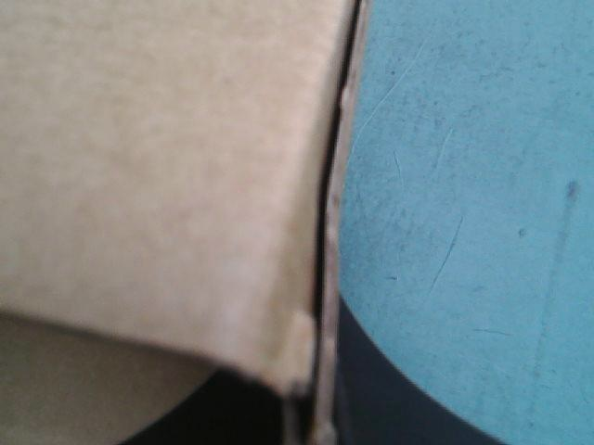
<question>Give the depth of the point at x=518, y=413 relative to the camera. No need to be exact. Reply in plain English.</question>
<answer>Around 23cm.</answer>
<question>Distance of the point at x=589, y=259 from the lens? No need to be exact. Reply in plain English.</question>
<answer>Roughly 24cm from the viewpoint.</answer>
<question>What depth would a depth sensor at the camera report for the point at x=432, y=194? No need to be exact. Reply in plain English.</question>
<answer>Roughly 25cm from the viewpoint.</answer>
